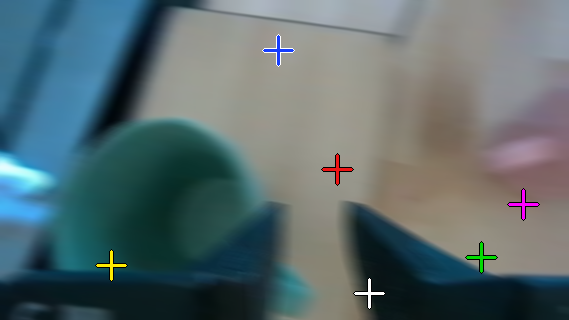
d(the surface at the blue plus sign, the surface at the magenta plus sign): 23 cm.
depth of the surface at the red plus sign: 21 cm.
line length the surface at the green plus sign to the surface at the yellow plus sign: 25 cm.
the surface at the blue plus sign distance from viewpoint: 23 cm.
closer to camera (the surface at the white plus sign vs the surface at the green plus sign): The surface at the white plus sign.
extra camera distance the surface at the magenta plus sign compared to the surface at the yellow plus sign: 10 cm.
